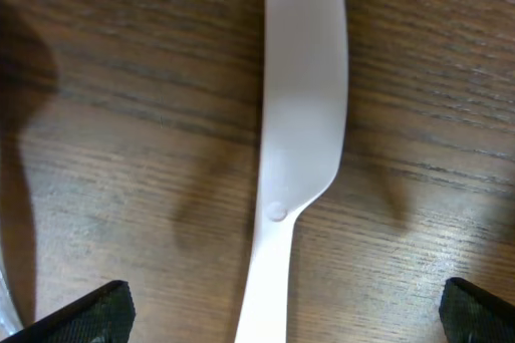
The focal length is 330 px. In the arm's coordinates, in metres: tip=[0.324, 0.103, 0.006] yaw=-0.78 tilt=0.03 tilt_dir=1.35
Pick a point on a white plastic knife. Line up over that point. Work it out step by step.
White plastic knife: at (306, 46)
Where the gripper would land: (287, 262)
Offset right in the image ≈ 0.005 m
Offset up in the image ≈ 0.066 m
Image right, in the arm's axes = (cos(yaw), sin(yaw)) = (cos(-0.78), sin(-0.78)) = (0.711, -0.703)
Image up, in the arm's axes = (-sin(yaw), cos(yaw)) = (0.703, 0.711)
Move = offset right * image right + offset up * image up = 0.005 * (0.711, -0.703) + 0.066 * (0.703, 0.711) = (0.050, 0.043) m
Goal = tip + move = (0.324, 0.103) + (0.050, 0.043) = (0.374, 0.146) m
Length of the move = sqrt(0.050^2 + 0.043^2) = 0.066 m
Lined up before moving (within 0.02 m)? 0.066 >= 0.02, so no
